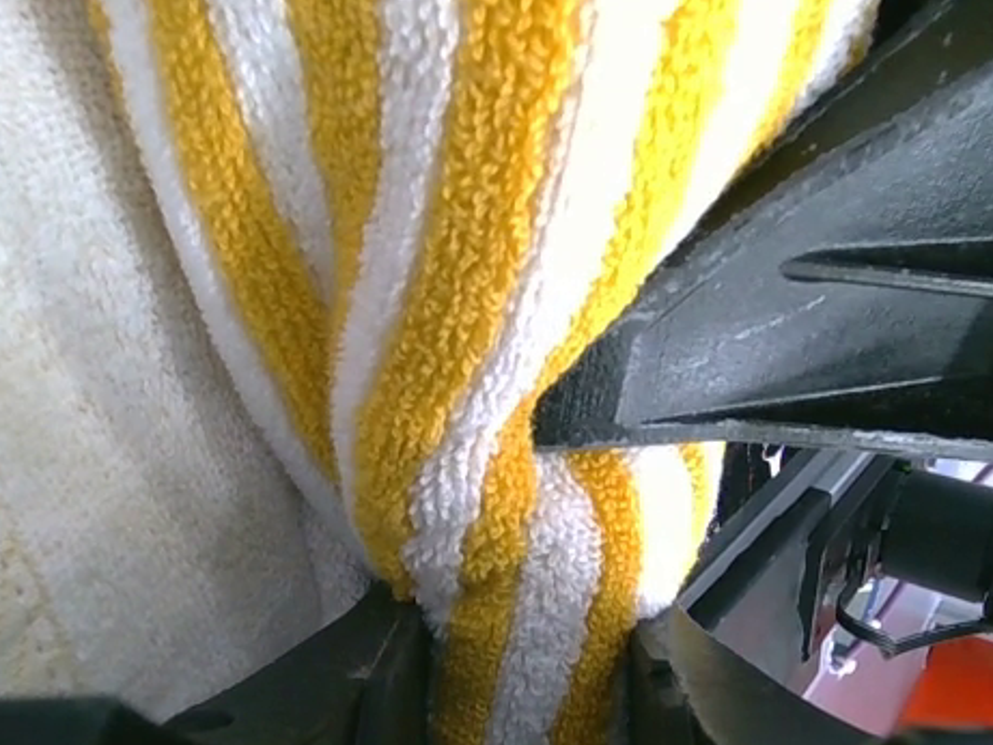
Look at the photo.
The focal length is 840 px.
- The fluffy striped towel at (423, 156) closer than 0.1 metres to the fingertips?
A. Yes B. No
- A
